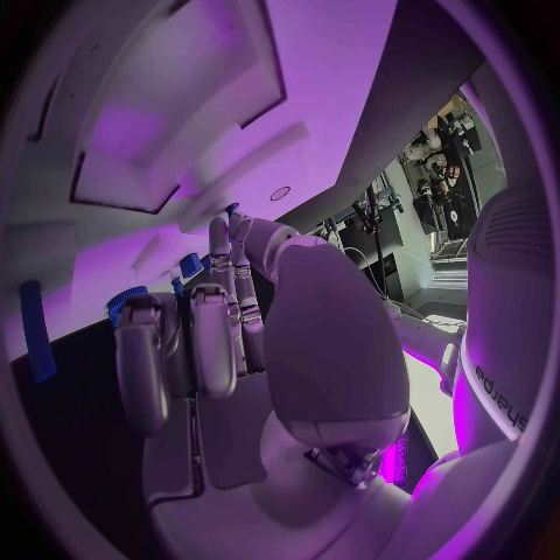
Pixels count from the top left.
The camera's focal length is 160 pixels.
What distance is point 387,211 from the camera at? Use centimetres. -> Approx. 120.1 cm.
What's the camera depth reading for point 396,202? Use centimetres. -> Approx. 112.3 cm.
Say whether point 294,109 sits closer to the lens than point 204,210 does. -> Yes.
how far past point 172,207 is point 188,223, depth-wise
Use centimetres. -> Approx. 2.3 cm.
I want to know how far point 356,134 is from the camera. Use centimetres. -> Approx. 11.6 cm.
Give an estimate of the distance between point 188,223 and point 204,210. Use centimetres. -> Approx. 1.7 cm.
